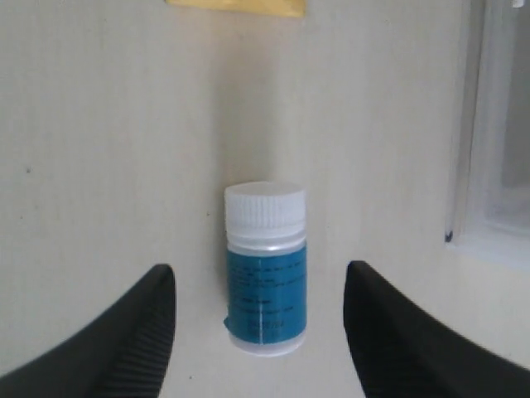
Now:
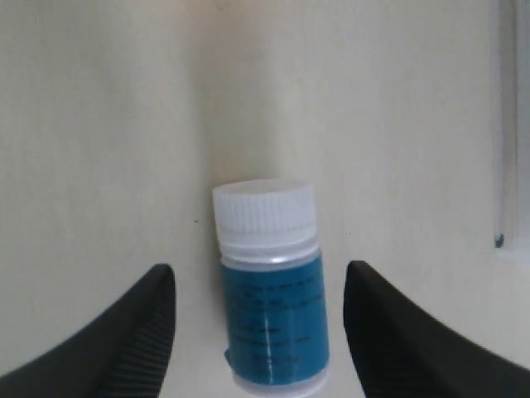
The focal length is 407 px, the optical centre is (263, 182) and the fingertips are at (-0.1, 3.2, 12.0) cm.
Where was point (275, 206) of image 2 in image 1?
[276, 206]
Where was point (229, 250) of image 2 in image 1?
[235, 239]
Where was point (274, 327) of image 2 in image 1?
[267, 299]
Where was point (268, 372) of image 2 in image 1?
[259, 334]
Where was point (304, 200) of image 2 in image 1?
[298, 201]
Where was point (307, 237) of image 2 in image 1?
[298, 230]
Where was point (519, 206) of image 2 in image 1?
[467, 209]
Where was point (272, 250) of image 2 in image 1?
[270, 240]
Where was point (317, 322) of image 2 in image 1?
[299, 296]
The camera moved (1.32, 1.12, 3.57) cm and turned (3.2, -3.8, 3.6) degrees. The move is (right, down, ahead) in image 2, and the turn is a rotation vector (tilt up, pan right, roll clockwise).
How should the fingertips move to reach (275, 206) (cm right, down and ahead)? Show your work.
In image 1: (276, 206)
Lens distortion: small
Without the rotation = (276, 206) rotated by (-3.2, 3.8, -3.6) degrees = (305, 227)
Parallax in x = 305 − 275 = 30 px
Pixels from centre = 305 − 263 = 42 px
Depth = (focal length × move right − pixels from centre × move ahead) / parallax = (407 × 1.32 − 42 × 3.57) / 30 = (537.24 − 149.94) / 30 = 387.3 / 30 = 12.9 cm
Right of the camera = (x − centre x) × depth / focal length = (275 − 263) × 12.9 / 407 = 0.4 cm
Down from the camera = (y − centre y) × depth / focal length = (206 − 182) × 12.9 / 407 = 0.8 cm
Offset = (right, down, depth) − fingertips = (0.4, 0.8, 12.9) − (-0.1, 3.2, 12.0) = (0.5, -2.4, 0.9) cm
Would closing now pinch that exact spot? no
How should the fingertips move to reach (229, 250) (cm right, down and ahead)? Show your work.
In image 1: (235, 239)
Lens distortion: small
Without the rotation = (235, 239) rotated by (-3.2, 3.8, -3.6) degrees = (266, 263)
Parallax in x = 266 − 229 = 37 px
Pixels from centre = 266 − 263 = 3 px
Depth = (focal length × move right − pixels from centre × move ahead) / parallax = (407 × 1.32 − 3 × 3.57) / 37 = (537.24 − 10.71) / 37 = 526.53 / 37 = 14.2 cm
Right of the camera = (x − centre x) × depth / focal length = (229 − 263) × 14.2 / 407 = -1.2 cm
Down from the camera = (y − centre y) × depth / focal length = (250 − 182) × 14.2 / 407 = 2.4 cm
Offset = (right, down, depth) − fingertips = (-1.2, 2.4, 14.2) − (-0.1, 3.2, 12.0) = (-1.1, -0.8, 2.2) cm
Would closing now pinch that exact spot? no
